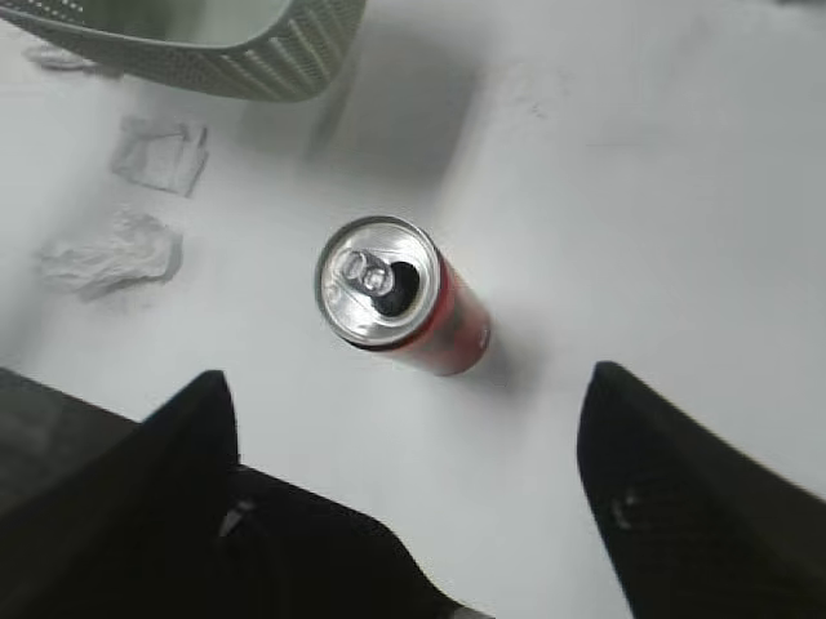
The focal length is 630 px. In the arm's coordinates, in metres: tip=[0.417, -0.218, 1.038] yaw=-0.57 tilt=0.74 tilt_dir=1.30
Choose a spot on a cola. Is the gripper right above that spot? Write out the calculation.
Cola: at (394, 290)
Going straight down, the gripper lands at: (520, 447)
Error right in the image ≈ -0.034 m
Error up in the image ≈ 0.057 m
Image right, in the arm's axes = (cos(yaw), sin(yaw)) = (cos(-0.57), sin(-0.57)) = (0.842, -0.540)
Image up, in the arm's axes = (-sin(yaw), cos(yaw)) = (0.540, 0.842)
Move = error right × image right + error up × image up = -0.034 × (0.842, -0.540) + 0.057 × (0.540, 0.842) = (0.002, 0.066) m
Target = tip + move = (0.417, -0.218) + (0.002, 0.066) = (0.419, -0.152) m
Distance to move = √(0.002² + 0.066²) = 0.066 m
Lined up (within 0.02 m)? 0.066 ≥ 0.02, so no
